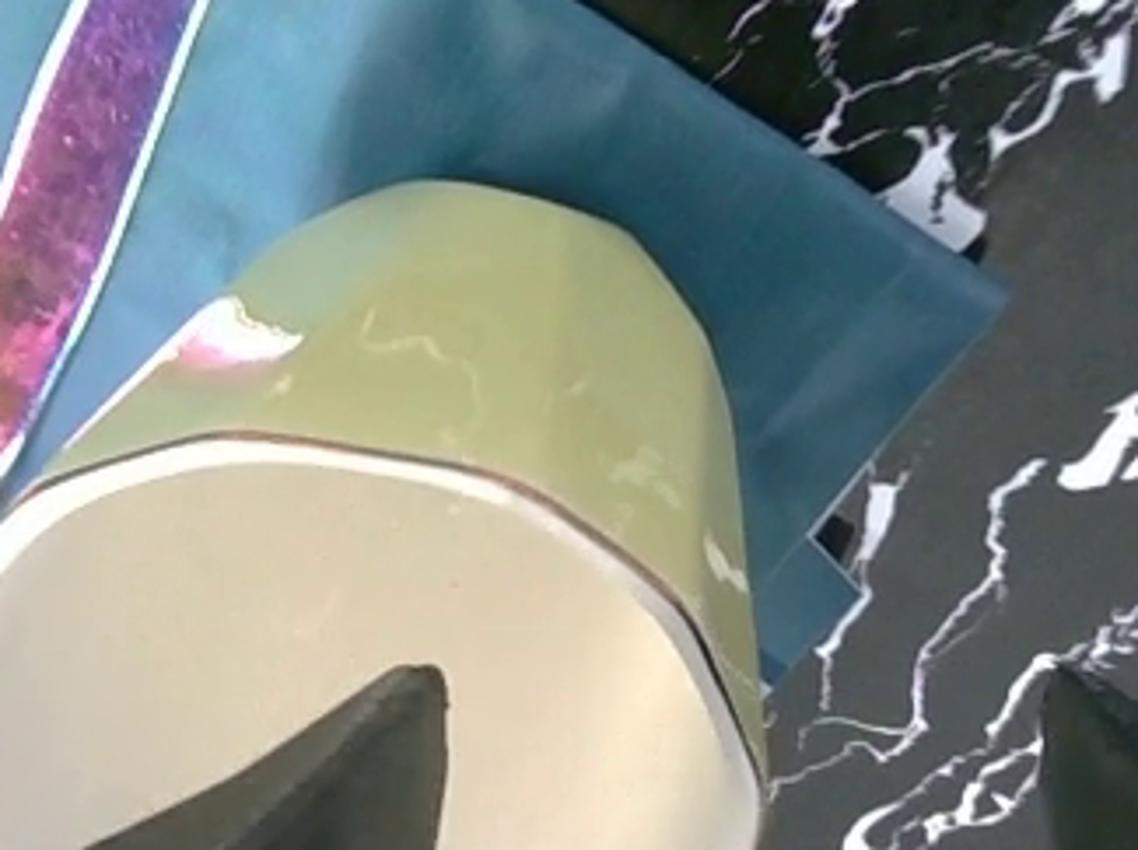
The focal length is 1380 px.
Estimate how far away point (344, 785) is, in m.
0.114
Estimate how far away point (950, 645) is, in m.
0.268
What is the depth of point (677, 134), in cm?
21.4
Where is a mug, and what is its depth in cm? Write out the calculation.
Position in the image: (435, 442)
Endpoints: (61, 459), (762, 760)
Size in the image = √((762 − 61)² + (760 − 459)²) = 763 px
Real size ≈ 7.1 cm
Distance from the camera = focal length × real size ÷ size in the image = 1380 × 7.1 ÷ 763 = 12.8 cm
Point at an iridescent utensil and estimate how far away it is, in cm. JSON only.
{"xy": [85, 138], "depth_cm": 21.4}
